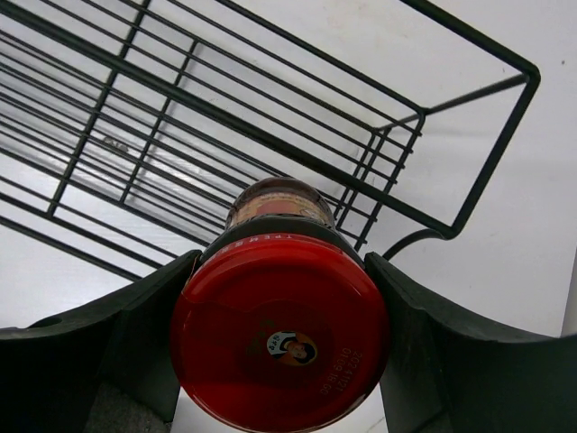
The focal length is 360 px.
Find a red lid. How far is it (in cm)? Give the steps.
Position in the image: (279, 333)
Edge pixels: (171, 332), (388, 332)
Apparent size = 388 - 171 = 217 px
Real size ~ 6.3 cm
Depth = focal length * real size / apparent size = 360 * 6.3 / 217 = 10.5 cm
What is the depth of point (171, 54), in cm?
36.8
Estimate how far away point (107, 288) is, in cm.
39.3
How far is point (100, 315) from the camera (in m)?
0.081
